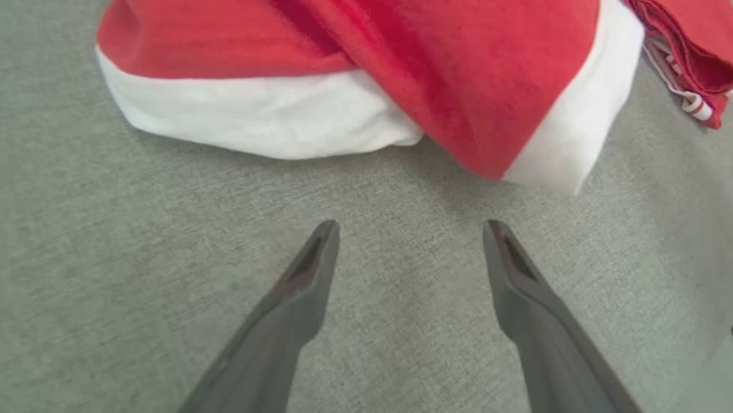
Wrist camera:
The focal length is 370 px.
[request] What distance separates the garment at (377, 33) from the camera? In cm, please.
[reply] 11 centimetres
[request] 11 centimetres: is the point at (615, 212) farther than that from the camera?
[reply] yes
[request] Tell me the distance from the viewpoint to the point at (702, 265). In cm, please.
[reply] 18 centimetres
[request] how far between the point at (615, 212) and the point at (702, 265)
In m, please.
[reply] 0.07 metres
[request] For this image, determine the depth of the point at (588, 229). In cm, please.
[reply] 17 centimetres
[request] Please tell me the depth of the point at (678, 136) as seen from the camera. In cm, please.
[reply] 21 centimetres
